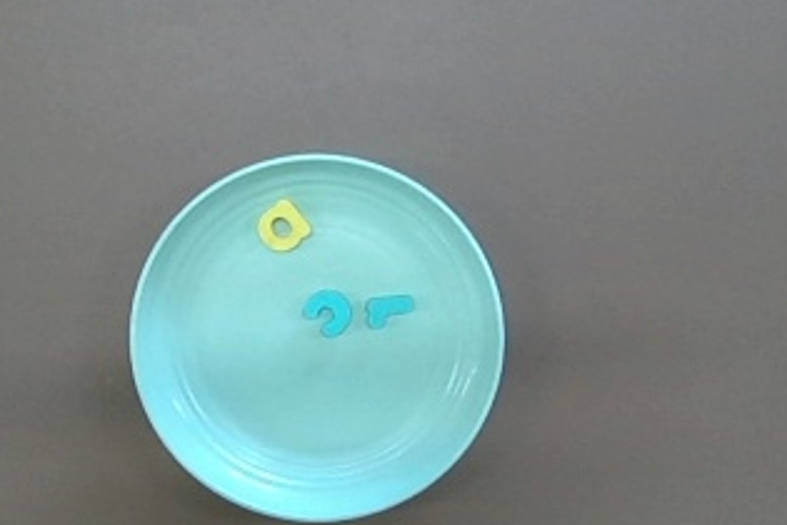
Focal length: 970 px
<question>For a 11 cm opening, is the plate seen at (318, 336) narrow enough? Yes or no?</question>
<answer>No.</answer>
